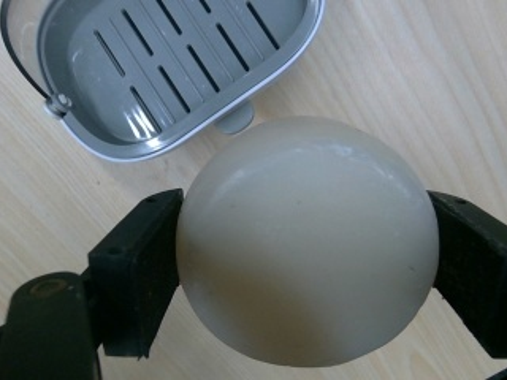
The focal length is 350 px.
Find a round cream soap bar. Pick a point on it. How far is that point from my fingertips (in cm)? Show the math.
Where the fingertips would meet: at (299, 209), depth ≈ 11.2 cm
Round cream soap bar: at (308, 228), depth ≈ 7.0 cm
Forward = object depth - fingertip depth = 7.0 - 11.2 = -4.2 cm
Right of the fingertips ≈ -0.1 cm
Down from the fingertips ≈ 0.1 cm
Total distance = √(forward² + right² + down²) = √((-4.2)² + (-0.1)² + 0.1²) = 4.2 cm
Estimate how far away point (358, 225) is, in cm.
7.0
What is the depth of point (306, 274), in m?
0.073
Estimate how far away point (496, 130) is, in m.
0.212
